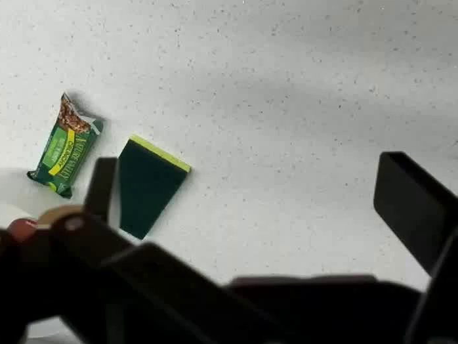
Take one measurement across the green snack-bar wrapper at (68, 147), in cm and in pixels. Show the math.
Real size ≈ 4.3 cm
Edges: (48, 138), (85, 155)
Size in the image = sqrt((85 - 48)^2 + (155 - 138)^2) = 41 px
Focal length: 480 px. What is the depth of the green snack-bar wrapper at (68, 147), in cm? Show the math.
Depth = focal length * real size / size in the image = 480 * 4.3 / 41 = 50.3 cm
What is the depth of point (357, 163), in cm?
45.5
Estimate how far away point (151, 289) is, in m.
0.085
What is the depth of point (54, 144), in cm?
50.5
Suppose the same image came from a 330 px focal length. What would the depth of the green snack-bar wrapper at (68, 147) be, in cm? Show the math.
Depth = focal length * real size / size in the image = 330 * 4.3 / 41 = 34.6 cm
